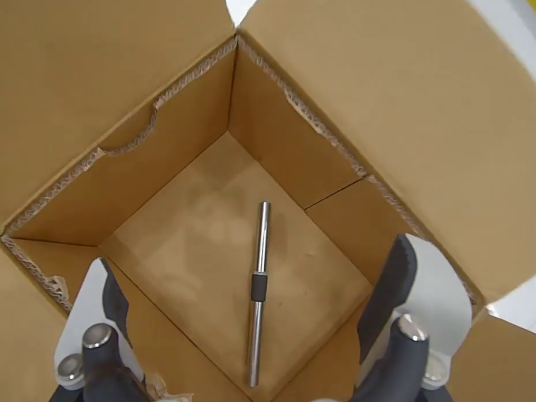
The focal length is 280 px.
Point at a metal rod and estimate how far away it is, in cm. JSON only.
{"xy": [257, 290], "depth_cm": 34.2}
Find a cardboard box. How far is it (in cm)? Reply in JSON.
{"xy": [302, 95], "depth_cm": 21.7}
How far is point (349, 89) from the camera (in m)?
0.204
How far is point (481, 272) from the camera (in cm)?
21.1
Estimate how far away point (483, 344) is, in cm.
21.9
